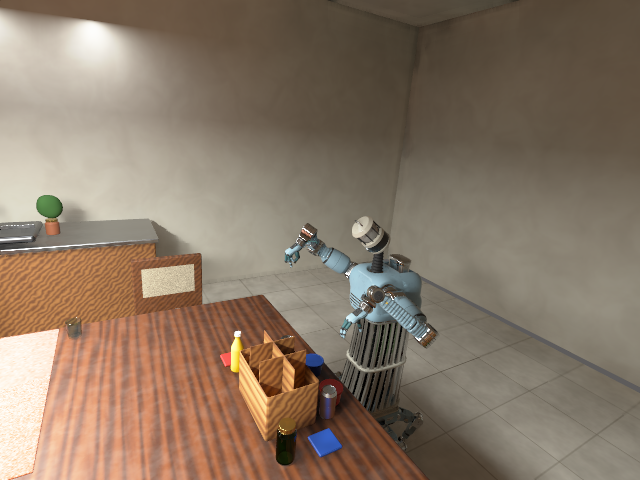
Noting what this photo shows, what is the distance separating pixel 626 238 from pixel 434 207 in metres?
2.184

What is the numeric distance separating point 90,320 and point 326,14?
13.558 ft

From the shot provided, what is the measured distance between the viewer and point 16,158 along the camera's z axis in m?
3.248

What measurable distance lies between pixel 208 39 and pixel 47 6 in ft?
4.406

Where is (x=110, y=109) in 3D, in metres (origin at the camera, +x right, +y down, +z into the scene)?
(-2.025, -1.262, 3.491)

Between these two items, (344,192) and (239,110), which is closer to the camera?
(239,110)

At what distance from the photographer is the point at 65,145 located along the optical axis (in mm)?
3397

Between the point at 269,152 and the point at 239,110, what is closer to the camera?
the point at 239,110

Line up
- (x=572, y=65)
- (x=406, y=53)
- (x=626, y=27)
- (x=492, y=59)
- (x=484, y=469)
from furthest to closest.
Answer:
(x=406, y=53) > (x=492, y=59) > (x=572, y=65) > (x=626, y=27) > (x=484, y=469)

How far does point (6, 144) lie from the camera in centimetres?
318.7

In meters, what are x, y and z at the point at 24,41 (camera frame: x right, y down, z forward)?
(-2.500, -1.679, 3.055)

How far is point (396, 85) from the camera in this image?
5.064m

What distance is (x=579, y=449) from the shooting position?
8.048 feet

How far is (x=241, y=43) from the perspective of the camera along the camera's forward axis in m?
3.906

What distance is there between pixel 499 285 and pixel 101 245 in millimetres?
4158

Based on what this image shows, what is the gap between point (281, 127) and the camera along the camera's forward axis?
4.402 meters

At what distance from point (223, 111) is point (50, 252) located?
2183 mm

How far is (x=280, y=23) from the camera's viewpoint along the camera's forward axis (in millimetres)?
4048

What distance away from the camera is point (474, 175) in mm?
4416

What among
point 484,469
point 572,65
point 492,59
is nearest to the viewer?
point 484,469

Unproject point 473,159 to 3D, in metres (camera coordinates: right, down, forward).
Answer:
(1.875, -0.983, 4.411)

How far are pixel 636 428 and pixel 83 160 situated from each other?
17.034 feet

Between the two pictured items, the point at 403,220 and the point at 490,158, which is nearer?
the point at 490,158
